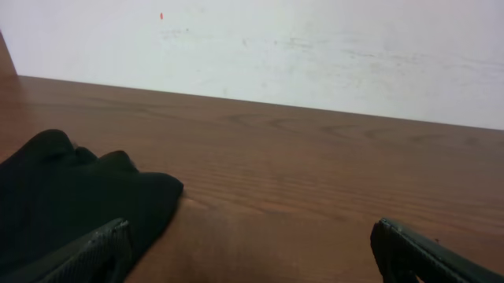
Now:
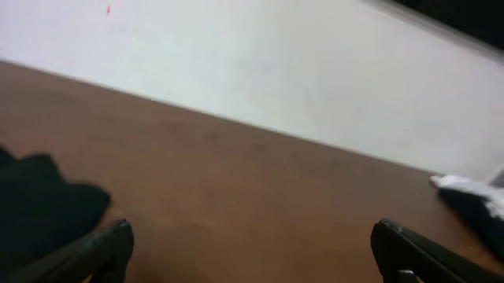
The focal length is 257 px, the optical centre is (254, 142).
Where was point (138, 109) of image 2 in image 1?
[198, 107]
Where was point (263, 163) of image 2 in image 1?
[336, 145]
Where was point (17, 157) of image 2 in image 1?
[97, 157]
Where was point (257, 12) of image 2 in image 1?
out of view
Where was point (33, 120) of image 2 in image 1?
[108, 126]
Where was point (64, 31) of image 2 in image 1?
[127, 45]
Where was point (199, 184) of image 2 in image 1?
[270, 170]
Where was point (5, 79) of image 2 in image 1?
[85, 97]
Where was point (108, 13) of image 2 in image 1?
[161, 18]
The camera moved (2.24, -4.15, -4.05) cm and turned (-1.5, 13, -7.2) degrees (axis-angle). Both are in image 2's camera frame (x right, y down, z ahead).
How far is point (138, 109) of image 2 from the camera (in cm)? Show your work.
In image 1: (198, 107)
Lens distortion: small
With the camera's turn undone = (198, 107) rotated by (1.5, -13, 7.2) degrees = (138, 86)
Shift in y = 86 − 109 = -23 px
Pixels from centre = 86 − 142 = -56 px
Depth = (focal length × move down − pixels from centre × move ahead) ÷ shift = (257 × (-4.15) − (-56) × (-4.05)) ÷ (-23) = (-1066.55 − 226.8) ÷ (-23) = -1293.35 ÷ (-23) = 56.2 cm
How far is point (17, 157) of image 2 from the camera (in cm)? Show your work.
In image 1: (97, 157)
Lens distortion: small
With the camera's turn undone = (97, 157) rotated by (1.5, -13, 7.2) degrees = (2, 125)
Shift in y = 125 − 157 = -32 px
Pixels from centre = 125 − 142 = -17 px
Depth = (focal length × move down − pixels from centre × move ahead) ÷ shift = (257 × (-4.15) − (-17) × (-4.05)) ÷ (-32) = (-1066.55 − 68.85) ÷ (-32) = -1135.4 ÷ (-32) = 35.5 cm
